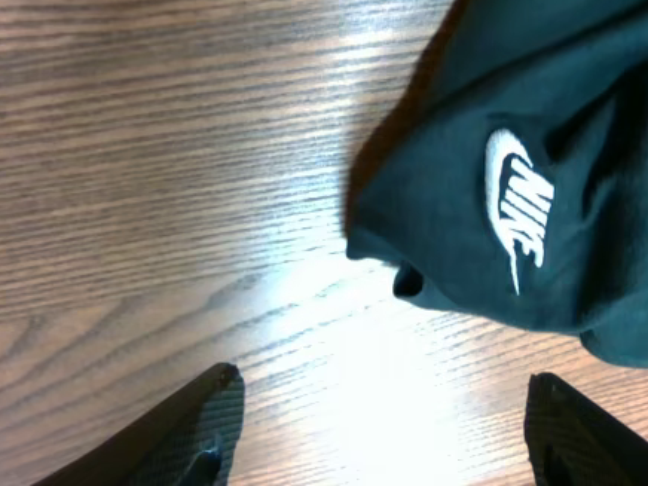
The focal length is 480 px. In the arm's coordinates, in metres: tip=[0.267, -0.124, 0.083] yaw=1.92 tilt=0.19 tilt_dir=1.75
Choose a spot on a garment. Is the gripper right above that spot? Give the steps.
Garment: at (616, 173)
Where the gripper would land: (337, 191)
Offset right in the image ≈ 0.102 m
Offset up in the image ≈ 0.008 m
Image right, in the arm's axes = (cos(yaw), sin(yaw)) = (cos(1.92), sin(1.92)) = (-0.342, 0.940)
Image up, in the arm's axes = (-sin(yaw), cos(yaw)) = (-0.940, -0.342)
Move = offset right × image right + offset up × image up = 0.102 × (-0.342, 0.940) + 0.008 × (-0.940, -0.342) = (-0.042, 0.093) m
Target = tip + move = (0.267, -0.124) + (-0.042, 0.093) = (0.225, -0.031) m
Distance to move = √((-0.042)² + 0.093²) = 0.102 m
Lined up (within 0.02 m)? 0.102 ≥ 0.02, so no
